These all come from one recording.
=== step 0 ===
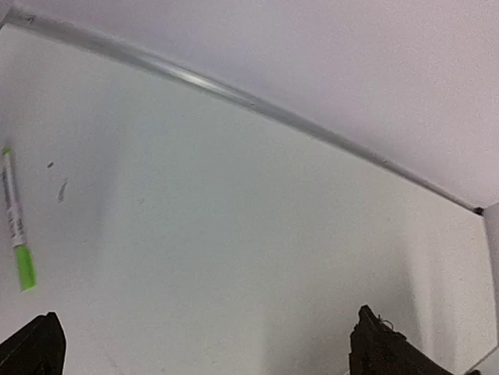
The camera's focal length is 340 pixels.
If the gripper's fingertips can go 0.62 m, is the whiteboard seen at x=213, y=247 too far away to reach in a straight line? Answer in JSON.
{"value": false}

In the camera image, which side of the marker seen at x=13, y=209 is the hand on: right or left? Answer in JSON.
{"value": "right"}

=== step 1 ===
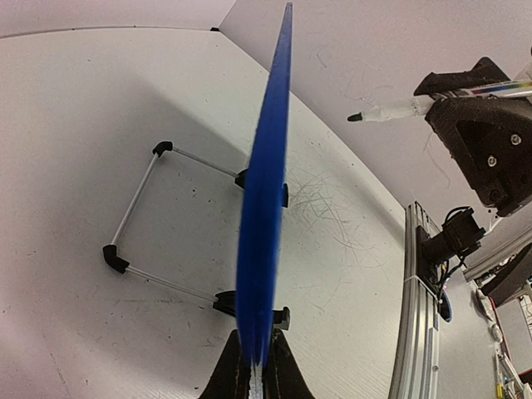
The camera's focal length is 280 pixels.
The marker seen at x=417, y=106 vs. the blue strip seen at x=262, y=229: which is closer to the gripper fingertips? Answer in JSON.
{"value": "blue strip"}

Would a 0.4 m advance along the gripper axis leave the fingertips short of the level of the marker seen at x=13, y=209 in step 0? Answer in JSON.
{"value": false}

